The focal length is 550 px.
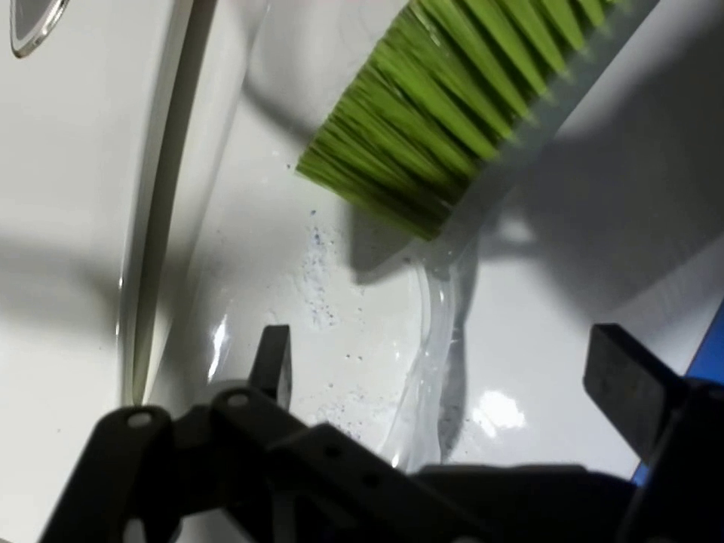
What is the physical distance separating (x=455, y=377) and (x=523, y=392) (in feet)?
0.103

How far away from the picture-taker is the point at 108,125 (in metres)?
0.211

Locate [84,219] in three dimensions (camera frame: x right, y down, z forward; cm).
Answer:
(-11.2, -2.1, 22.0)

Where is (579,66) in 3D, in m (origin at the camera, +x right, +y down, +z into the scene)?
(0.065, -0.061, 0.169)

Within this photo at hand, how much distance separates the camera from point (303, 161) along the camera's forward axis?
0.169 m

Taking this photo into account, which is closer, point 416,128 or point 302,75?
point 416,128

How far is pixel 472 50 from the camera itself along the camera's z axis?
164 millimetres

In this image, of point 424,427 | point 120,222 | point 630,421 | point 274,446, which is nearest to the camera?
point 274,446

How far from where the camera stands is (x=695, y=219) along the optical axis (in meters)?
0.228

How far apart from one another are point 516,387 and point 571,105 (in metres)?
0.120

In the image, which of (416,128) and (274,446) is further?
(416,128)

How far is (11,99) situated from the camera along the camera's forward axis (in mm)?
226

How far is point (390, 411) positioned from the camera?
23.2 cm

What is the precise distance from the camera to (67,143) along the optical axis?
8.60 inches

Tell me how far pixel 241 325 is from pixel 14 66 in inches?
5.63

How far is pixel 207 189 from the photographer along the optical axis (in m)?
0.208

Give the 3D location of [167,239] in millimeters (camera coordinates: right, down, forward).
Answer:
(-77, -13, 216)

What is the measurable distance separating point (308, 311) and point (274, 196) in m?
0.047

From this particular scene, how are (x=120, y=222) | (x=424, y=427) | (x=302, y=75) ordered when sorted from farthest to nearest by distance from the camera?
(x=424, y=427), (x=120, y=222), (x=302, y=75)

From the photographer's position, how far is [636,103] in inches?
8.35

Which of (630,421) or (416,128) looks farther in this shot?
(416,128)

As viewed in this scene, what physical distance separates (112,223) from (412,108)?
12.7 centimetres
